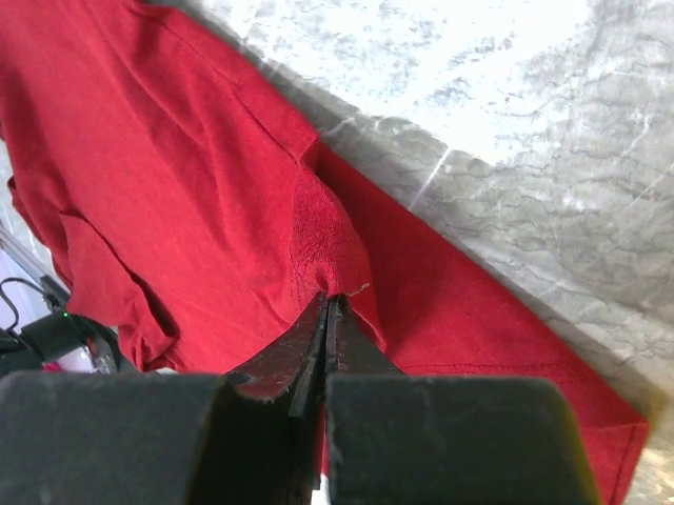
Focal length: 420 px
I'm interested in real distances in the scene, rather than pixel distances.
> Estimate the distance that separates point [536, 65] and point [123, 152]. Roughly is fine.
0.29 m
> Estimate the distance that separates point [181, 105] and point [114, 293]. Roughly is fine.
0.29 m
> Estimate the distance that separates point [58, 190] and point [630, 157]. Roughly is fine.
0.48 m
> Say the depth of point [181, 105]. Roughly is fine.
0.22 m
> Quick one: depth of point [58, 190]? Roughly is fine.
0.42 m
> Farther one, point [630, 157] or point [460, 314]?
Point [460, 314]
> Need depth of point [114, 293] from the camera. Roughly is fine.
0.43 m
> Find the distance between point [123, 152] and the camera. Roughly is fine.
0.31 m
